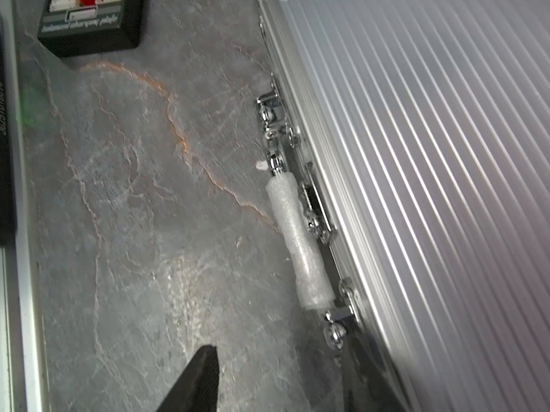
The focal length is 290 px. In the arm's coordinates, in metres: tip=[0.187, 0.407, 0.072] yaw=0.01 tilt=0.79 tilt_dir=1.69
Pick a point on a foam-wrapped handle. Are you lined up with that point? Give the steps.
Foam-wrapped handle: at (313, 288)
Going straight down, the gripper lands at: (288, 346)
Offset right in the picture ~ 0.013 m
Offset up in the picture ~ 0.027 m
Picture right, in the arm's axes = (cos(yaw), sin(yaw)) = (cos(0.01), sin(0.01)) = (1.000, 0.010)
Picture up, in the arm's axes = (-sin(yaw), cos(yaw)) = (-0.010, 1.000)
Move = offset right * picture right + offset up * picture up = 0.013 * (1.000, 0.010) + 0.027 * (-0.010, 1.000) = (0.013, 0.027) m
New position = tip + move = (0.187, 0.407) + (0.013, 0.027) = (0.200, 0.434) m
Length of the move = sqrt(0.013**2 + 0.027**2) = 0.030 m
Lined up (within 0.02 m)? 0.030 >= 0.02, so no
